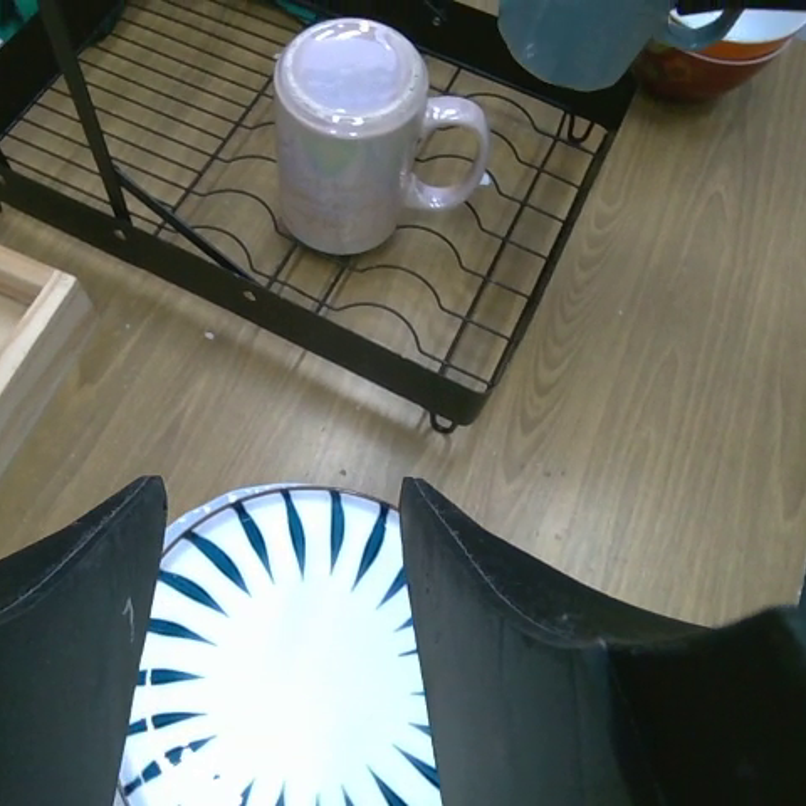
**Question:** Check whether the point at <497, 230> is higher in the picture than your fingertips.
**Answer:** Yes.

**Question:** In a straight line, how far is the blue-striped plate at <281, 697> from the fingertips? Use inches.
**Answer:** The blue-striped plate is located 8.9 in from the end effector's fingertips.

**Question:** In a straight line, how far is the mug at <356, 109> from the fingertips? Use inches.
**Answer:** The mug at <356, 109> is located 10.4 in from the end effector's fingertips.

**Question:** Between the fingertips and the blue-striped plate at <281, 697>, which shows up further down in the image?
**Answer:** In the image, the blue-striped plate at <281, 697> appears further down.

